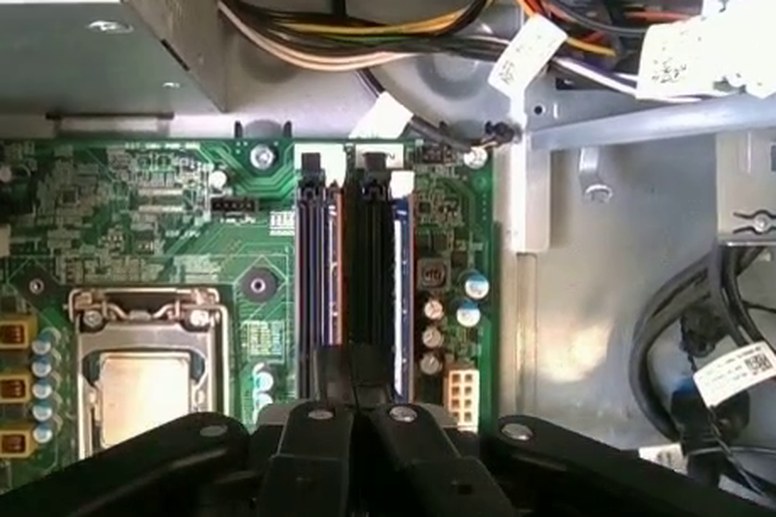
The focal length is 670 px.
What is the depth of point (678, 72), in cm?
12.5
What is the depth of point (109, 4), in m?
0.084
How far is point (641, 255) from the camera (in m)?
0.248
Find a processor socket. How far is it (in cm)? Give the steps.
Location: (153, 360)
Opposite edges: (79, 373), (227, 361)
Size in the image = √((227 - 79)² + (373 - 361)²) = 148 px
Actual size ≈ 5.0 cm
Depth = focal length · actual size / size in the image = 670 · 5.0 / 148 = 22.6 cm
